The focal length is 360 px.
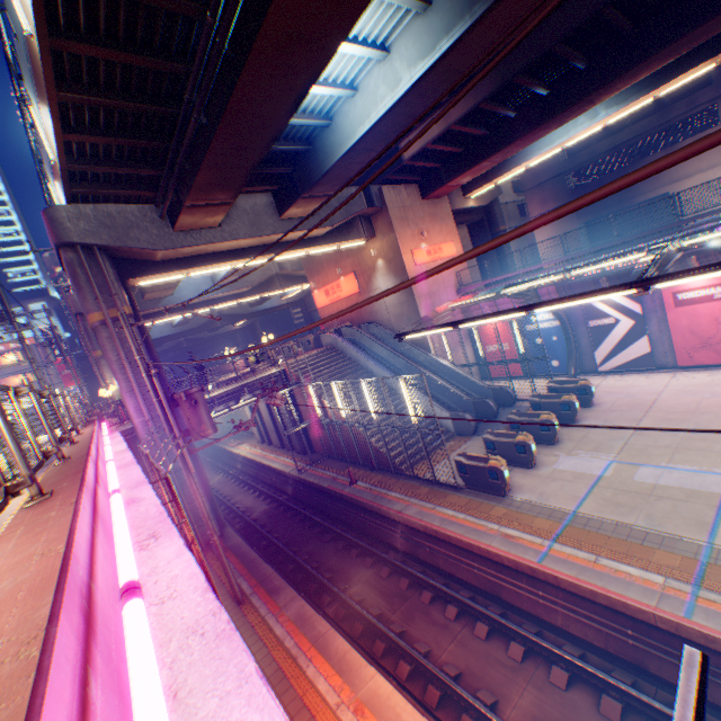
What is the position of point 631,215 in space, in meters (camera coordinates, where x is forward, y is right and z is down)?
(35.41, 26.61, -14.22)

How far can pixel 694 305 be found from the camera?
16.8 meters

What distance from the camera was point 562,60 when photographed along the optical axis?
16125 mm

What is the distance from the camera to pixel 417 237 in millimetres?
24828

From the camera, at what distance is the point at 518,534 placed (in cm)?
1084

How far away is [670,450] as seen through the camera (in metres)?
12.3

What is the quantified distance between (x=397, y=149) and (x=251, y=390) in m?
17.3

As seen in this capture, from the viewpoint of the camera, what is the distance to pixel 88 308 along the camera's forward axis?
48.1 feet

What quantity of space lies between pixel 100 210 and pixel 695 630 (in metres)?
21.9

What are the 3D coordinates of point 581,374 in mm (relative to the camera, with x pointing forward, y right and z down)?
(21625, 13279, 845)

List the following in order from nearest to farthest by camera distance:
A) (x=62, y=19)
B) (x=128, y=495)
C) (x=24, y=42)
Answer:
1. (x=128, y=495)
2. (x=62, y=19)
3. (x=24, y=42)

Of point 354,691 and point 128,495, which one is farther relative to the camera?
point 354,691

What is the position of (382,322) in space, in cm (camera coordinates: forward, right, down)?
(2750, 168, -288)

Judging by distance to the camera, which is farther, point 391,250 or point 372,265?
point 372,265

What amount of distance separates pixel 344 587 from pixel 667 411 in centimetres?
1456

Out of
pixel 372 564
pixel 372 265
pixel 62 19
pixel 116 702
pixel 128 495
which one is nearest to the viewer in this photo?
pixel 116 702

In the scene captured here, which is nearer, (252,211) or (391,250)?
(252,211)

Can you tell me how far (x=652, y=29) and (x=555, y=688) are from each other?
2282 centimetres

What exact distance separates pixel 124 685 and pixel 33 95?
15.8 meters

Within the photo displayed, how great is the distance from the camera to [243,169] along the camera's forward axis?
506 inches

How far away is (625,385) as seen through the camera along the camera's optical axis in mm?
18406

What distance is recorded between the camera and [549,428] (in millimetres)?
15031

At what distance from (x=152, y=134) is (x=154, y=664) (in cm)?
1515
